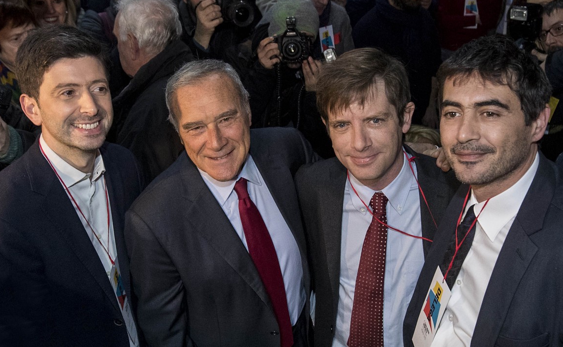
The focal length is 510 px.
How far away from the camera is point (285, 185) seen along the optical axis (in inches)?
96.2

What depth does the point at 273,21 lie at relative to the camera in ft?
10.9

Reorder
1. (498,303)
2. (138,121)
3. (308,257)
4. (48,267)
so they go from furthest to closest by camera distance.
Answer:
(138,121) → (308,257) → (48,267) → (498,303)

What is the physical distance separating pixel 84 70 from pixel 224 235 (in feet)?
3.00

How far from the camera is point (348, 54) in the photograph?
2.28m

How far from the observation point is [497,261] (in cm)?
169

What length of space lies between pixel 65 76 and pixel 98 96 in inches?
6.5

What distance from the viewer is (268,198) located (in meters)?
2.39

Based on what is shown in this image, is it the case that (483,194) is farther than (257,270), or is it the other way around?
(257,270)

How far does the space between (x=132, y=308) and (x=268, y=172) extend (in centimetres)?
87

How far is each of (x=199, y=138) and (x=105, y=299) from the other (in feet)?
2.51

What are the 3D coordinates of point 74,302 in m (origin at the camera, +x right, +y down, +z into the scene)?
(-0.82, 0.51, 2.04)

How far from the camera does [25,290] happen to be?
71.0 inches

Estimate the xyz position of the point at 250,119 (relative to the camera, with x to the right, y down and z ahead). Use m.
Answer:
(-0.15, -0.25, 2.40)

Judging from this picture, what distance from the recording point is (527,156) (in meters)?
1.74

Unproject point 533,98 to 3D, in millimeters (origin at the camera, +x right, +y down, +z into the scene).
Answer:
(858, -255, 1742)

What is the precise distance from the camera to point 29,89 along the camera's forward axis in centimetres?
217

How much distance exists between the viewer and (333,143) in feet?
7.41

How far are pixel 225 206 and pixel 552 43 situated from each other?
2.33 meters

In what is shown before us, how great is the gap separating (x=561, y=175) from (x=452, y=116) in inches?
16.1

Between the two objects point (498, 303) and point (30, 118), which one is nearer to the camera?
point (498, 303)

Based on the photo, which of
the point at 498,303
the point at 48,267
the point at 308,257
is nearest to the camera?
the point at 498,303

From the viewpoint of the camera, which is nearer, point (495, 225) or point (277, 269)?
point (495, 225)
